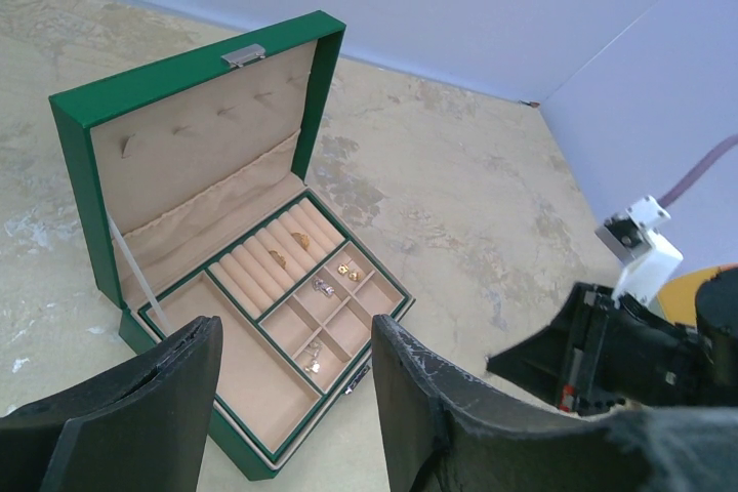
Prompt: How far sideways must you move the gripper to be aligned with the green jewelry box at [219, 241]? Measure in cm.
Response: From here, 8.1 cm to the left.

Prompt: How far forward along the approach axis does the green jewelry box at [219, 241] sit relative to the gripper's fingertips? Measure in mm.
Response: Looks like 192 mm.

